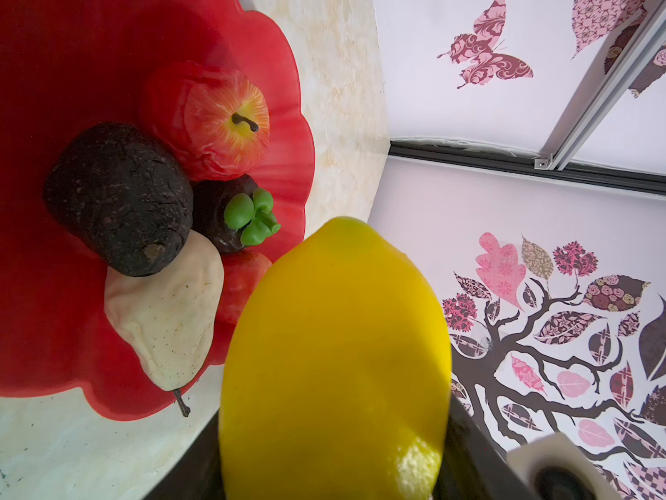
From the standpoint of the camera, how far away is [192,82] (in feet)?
0.476

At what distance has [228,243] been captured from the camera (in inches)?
8.25

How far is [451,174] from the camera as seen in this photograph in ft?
2.570

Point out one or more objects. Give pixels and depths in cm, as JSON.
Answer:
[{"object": "red fruit", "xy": [242, 281], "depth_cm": 22.3}]

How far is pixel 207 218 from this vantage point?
0.196 meters

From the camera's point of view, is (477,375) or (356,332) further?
(477,375)

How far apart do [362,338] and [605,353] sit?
707 mm

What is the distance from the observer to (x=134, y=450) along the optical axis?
0.236 meters

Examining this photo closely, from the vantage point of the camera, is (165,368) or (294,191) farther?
(294,191)

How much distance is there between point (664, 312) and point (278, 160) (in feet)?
2.446

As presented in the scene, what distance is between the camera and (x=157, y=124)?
0.148 metres

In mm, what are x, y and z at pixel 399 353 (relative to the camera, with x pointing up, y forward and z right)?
(-23, 68, 16)

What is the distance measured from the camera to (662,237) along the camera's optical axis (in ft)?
1.847

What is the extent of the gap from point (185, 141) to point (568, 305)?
731 millimetres

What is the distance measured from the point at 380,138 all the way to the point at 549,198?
428 mm

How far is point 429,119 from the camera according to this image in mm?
738

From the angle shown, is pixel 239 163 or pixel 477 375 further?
pixel 477 375

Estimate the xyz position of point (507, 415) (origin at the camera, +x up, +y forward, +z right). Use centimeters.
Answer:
(-30.1, 55.4, 34.1)
